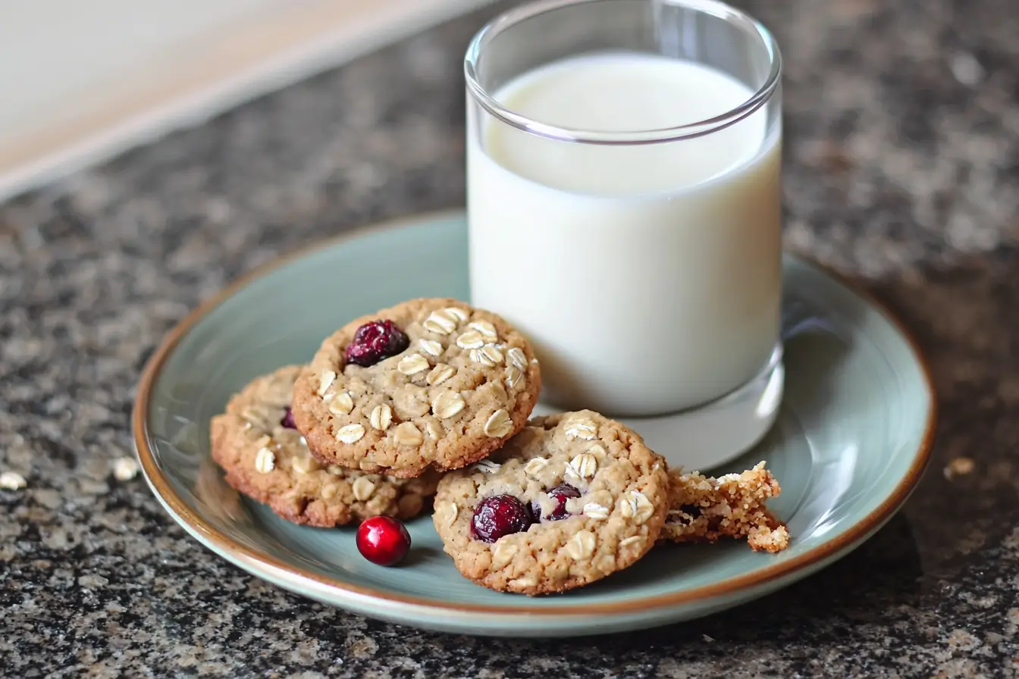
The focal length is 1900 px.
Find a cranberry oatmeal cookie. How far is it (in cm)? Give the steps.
Pixel: (416, 388)
Edges: (293, 412), (536, 365)
Apparent size = sqrt((536 - 293)^2 + (412 - 365)^2) = 248 px
Real size: about 5.9 cm
Distance from the camera = focal length * real size / apparent size = 1900 * 5.9 / 248 = 45.2 cm
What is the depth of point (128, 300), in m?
0.594
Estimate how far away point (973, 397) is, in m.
0.536
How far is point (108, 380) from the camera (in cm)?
55.5
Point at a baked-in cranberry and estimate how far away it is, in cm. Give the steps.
Pixel: (376, 343)
Edges: (346, 355), (406, 333)
Apparent size = sqrt((406 - 346)^2 + (355 - 333)^2) = 64 px
Real size: about 1.5 cm
Distance from the camera = focal length * real size / apparent size = 1900 * 1.5 / 64 = 44.5 cm
